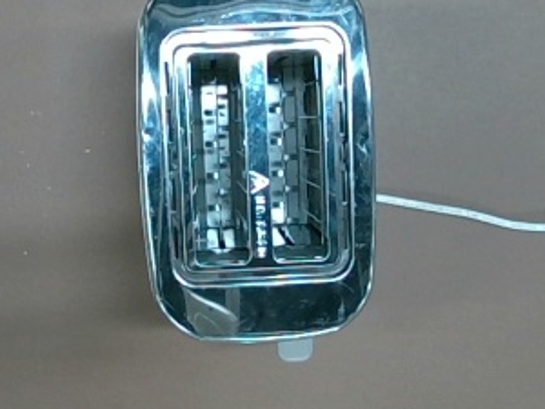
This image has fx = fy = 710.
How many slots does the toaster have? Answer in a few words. Two slots
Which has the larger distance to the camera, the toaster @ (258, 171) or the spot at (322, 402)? the spot at (322, 402)
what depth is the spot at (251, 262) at 47.0 cm
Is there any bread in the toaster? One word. No
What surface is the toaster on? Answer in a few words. A plain brownish-grey surface
